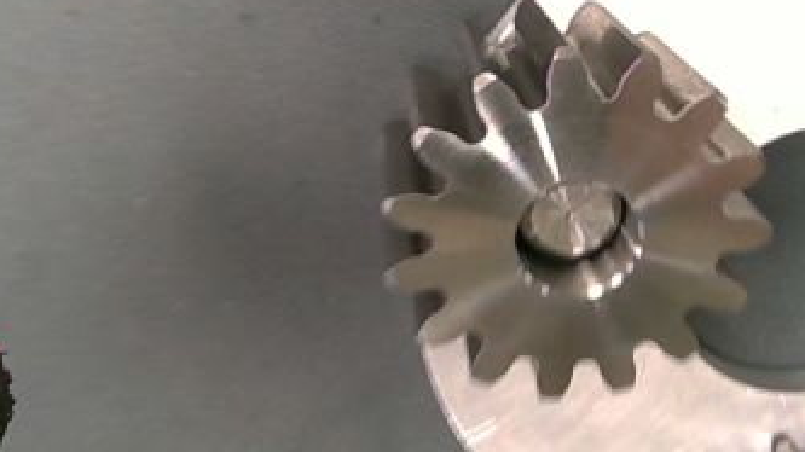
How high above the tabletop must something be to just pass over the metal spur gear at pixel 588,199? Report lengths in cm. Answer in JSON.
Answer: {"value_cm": 4.0}
